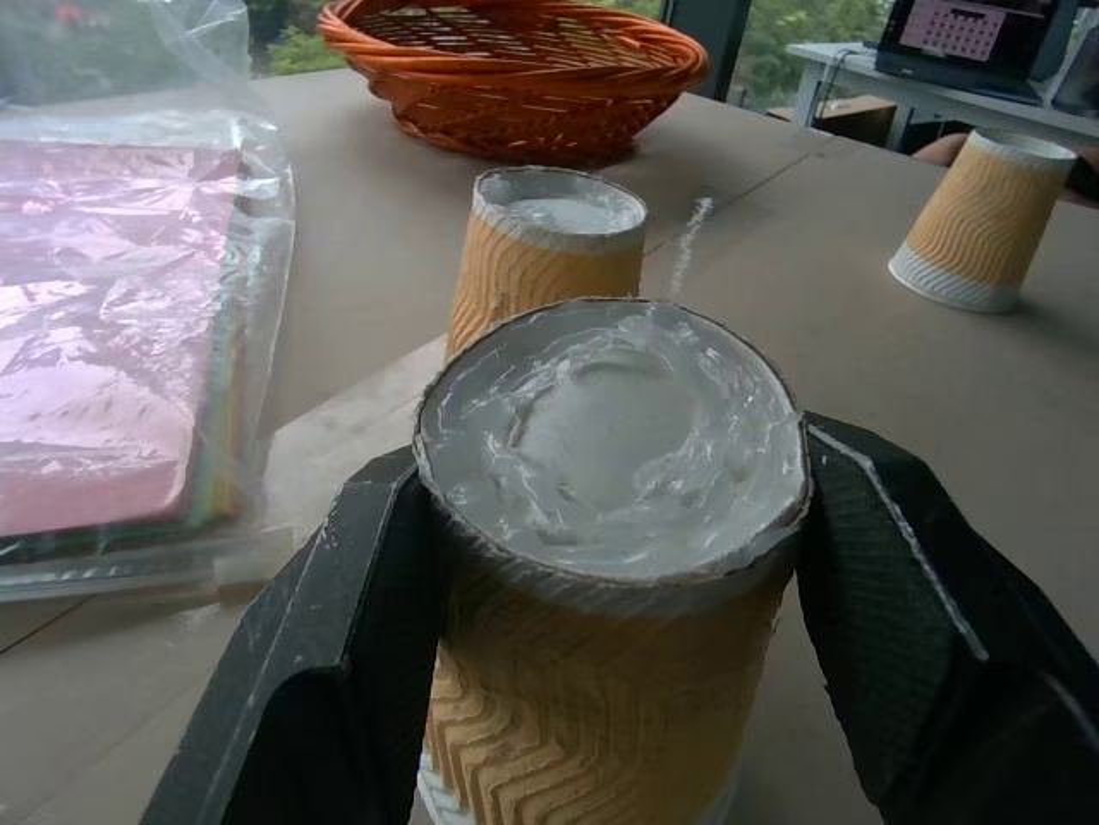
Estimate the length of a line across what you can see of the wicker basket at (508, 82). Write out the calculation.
Physical size ~ 19.8 cm
Endpoints: (370, 82), (694, 82)
Size in pixels = 694 - 370 = 324 px
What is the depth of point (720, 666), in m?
0.084
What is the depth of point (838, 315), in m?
0.341
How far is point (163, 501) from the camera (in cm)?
17.0
